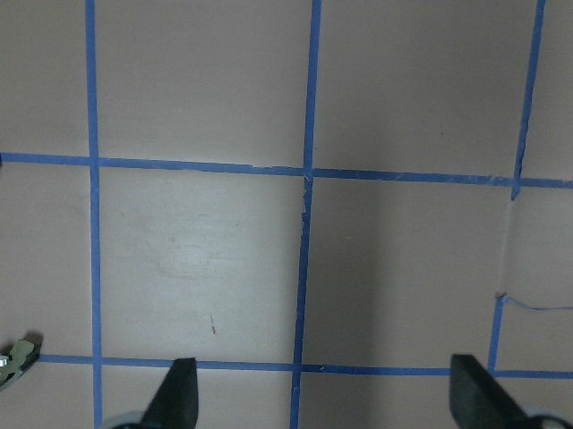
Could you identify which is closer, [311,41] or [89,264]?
[311,41]

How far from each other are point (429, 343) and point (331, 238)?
0.593 ft

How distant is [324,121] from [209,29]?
15.9 centimetres

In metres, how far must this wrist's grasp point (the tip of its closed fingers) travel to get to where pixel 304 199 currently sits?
0.327

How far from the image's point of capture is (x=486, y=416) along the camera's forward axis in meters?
0.118

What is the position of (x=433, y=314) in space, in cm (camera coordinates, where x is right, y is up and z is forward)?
(17.6, -11.9, 50.4)

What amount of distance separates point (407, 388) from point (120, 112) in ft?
1.554

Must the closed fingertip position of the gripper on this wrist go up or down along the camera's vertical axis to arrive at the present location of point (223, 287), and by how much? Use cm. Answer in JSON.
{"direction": "down", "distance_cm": 2.7}

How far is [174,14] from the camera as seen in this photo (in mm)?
443

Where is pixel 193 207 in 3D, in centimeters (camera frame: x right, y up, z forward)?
(-10.9, 1.0, 47.6)

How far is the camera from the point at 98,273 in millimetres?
484

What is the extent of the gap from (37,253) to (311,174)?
329 mm

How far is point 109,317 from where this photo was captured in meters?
0.493

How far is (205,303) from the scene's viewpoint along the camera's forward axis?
1.620 feet

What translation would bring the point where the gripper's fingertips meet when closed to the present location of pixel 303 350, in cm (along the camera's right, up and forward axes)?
(0.6, -10.7, 34.6)

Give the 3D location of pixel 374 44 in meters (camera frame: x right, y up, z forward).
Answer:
(0.094, 0.188, 0.454)

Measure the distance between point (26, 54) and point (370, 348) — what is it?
0.513 meters

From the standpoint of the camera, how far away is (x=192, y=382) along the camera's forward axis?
0.138m

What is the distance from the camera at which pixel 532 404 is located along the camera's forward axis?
20.76 inches

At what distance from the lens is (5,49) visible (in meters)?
0.443

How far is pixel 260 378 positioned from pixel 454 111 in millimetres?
390

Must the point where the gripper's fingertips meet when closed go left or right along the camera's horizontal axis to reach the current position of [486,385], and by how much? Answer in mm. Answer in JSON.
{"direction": "right", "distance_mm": 45}

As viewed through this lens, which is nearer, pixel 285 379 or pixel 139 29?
pixel 139 29

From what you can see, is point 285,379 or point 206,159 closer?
point 206,159

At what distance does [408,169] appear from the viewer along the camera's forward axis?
47.6 centimetres
